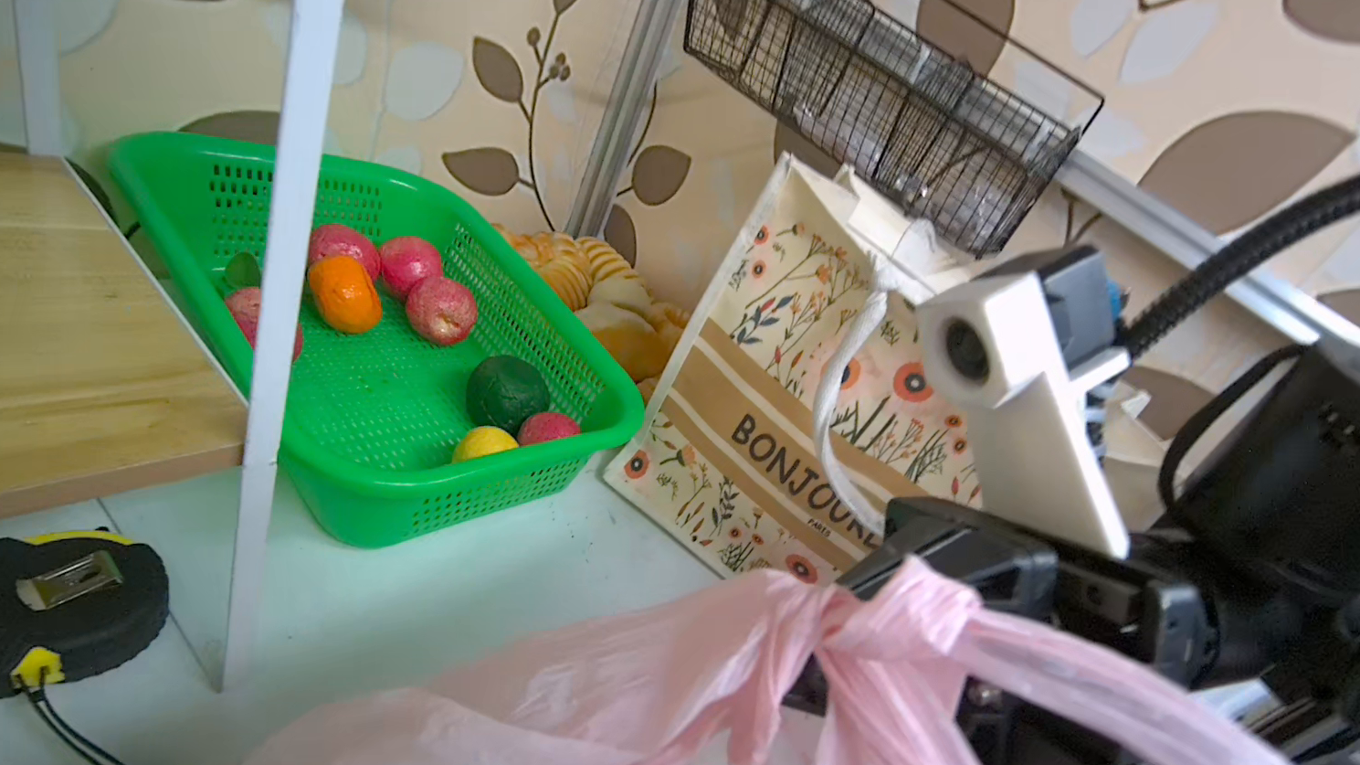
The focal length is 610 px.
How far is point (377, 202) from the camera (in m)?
0.590
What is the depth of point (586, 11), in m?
0.693
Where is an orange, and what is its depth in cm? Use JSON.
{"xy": [341, 285], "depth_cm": 50.7}
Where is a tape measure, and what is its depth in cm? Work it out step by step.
Location: (60, 601)
Edge pixels: (45, 535), (77, 679)
Span in pixels = √((77 - 45)² + (679 - 535)²) = 148 px
Actual span ≈ 6.8 cm
Depth = focal length × actual span / span in pixels = 610 × 6.8 / 148 = 28.0 cm
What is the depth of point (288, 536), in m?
0.390
